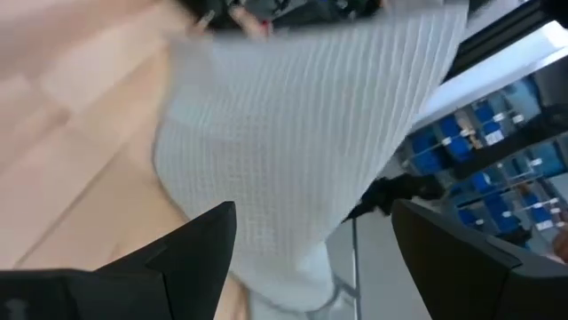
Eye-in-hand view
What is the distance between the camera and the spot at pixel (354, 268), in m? 2.172 m
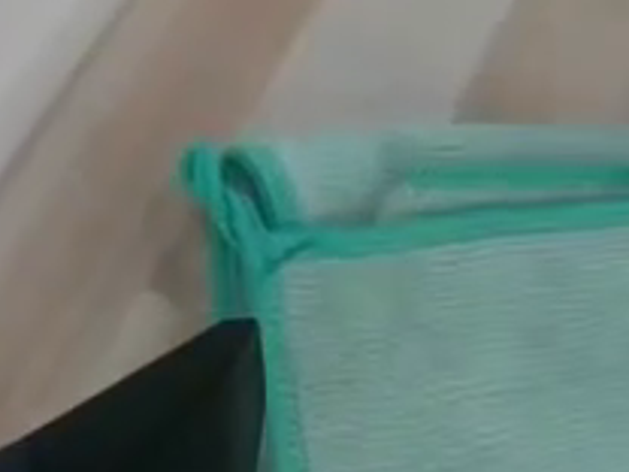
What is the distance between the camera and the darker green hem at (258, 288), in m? 0.213 m
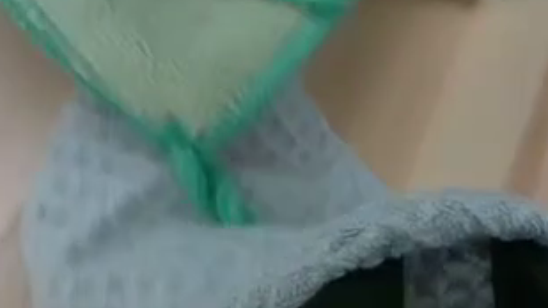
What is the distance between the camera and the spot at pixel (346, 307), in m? 0.072 m
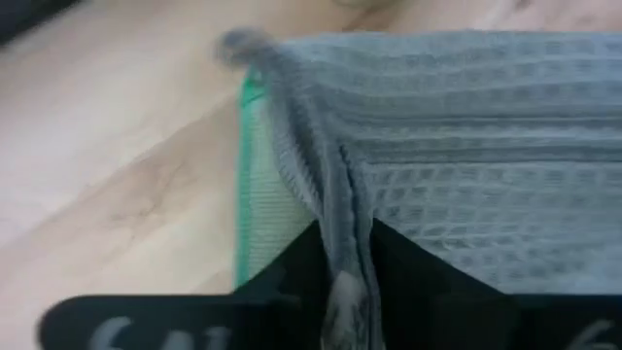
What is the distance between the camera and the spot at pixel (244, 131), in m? 0.198 m
